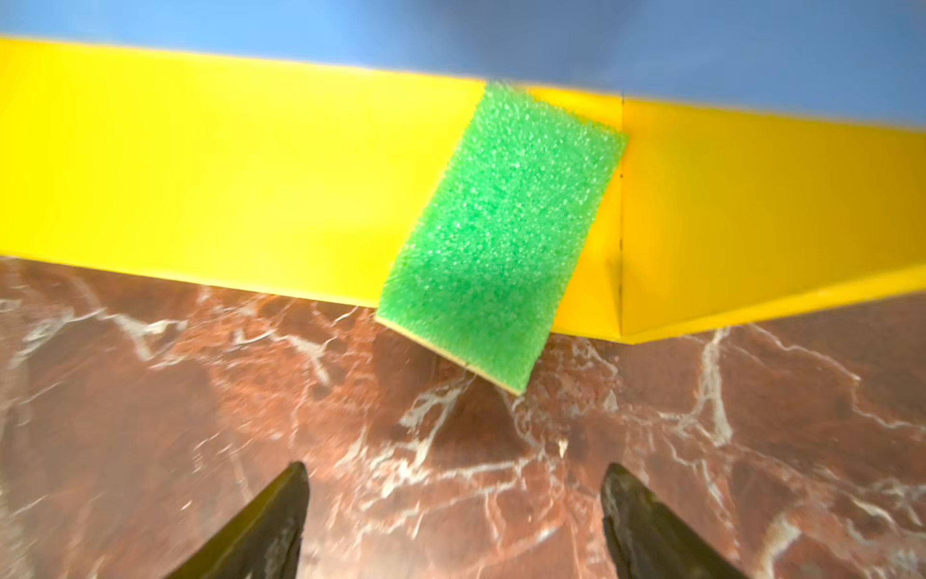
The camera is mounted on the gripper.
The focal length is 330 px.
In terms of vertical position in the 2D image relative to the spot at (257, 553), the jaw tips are further up.
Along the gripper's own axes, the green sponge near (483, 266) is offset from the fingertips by 1 cm right, 4 cm up and 6 cm forward.
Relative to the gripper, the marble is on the left.
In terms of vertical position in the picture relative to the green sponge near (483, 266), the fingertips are further down.
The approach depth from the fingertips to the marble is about 6 cm.
